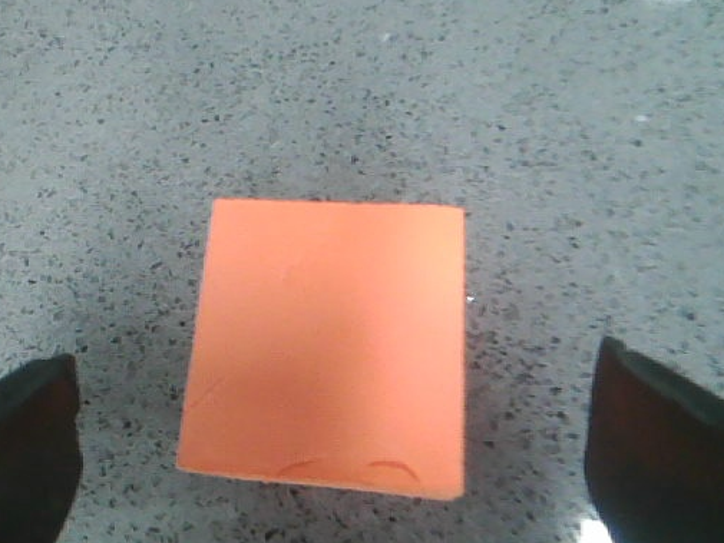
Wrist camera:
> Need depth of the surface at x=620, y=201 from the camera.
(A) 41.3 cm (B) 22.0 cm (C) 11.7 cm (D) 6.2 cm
B
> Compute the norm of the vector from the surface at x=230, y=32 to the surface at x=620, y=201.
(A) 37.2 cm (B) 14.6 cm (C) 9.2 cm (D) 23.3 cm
B
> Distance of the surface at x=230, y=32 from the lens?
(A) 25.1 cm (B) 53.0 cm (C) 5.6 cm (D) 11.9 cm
A
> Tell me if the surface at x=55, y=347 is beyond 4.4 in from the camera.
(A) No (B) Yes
B
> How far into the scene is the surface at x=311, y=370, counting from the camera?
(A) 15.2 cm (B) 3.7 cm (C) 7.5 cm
A
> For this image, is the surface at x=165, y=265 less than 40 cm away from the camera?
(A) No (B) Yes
B
